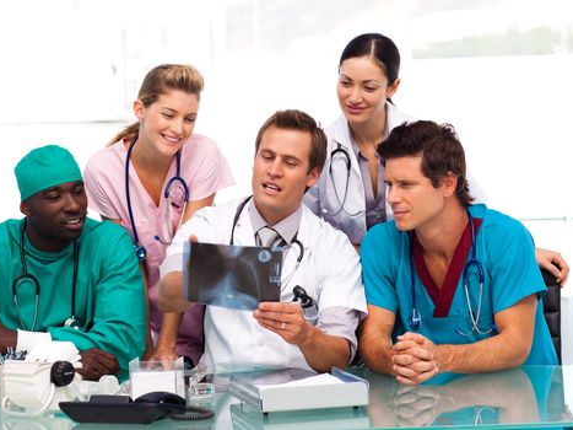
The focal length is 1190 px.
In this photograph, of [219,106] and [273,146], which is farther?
[219,106]

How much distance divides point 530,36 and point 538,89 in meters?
0.24

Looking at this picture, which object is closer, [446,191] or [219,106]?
[446,191]

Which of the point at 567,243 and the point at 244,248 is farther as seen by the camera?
the point at 567,243

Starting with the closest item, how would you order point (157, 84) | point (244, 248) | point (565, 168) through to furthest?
point (244, 248) < point (157, 84) < point (565, 168)

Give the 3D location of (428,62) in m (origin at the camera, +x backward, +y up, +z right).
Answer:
(-5.34, 0.68, 0.64)

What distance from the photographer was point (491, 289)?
343 cm

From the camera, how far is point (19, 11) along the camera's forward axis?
5.34 metres

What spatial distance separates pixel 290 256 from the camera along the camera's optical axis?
3.58 metres

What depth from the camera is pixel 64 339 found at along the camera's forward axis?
3.43 m

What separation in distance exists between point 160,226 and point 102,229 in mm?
303

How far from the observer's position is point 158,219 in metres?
3.96

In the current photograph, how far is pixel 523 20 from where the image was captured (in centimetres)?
535

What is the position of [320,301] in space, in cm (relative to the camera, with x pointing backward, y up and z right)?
(-346, -25, 10)

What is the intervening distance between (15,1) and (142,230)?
187cm

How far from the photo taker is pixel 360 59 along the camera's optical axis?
3.85 m

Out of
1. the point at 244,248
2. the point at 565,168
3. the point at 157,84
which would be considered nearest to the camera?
the point at 244,248

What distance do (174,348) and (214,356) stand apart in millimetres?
240

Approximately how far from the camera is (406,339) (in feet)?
10.2

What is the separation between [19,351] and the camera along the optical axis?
2.94 meters

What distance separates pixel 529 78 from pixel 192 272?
8.83 ft

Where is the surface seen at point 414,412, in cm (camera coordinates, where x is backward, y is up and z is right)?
(-276, -46, 30)

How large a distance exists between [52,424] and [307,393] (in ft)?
1.94
